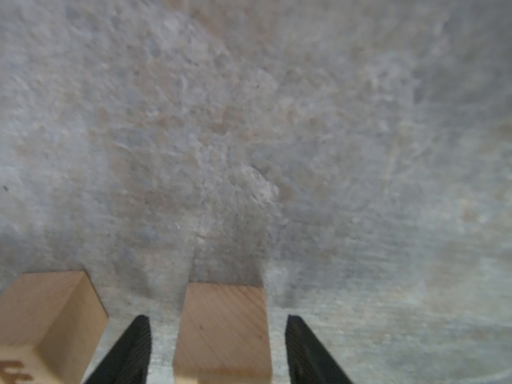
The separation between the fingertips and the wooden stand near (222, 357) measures 0.02 metres.
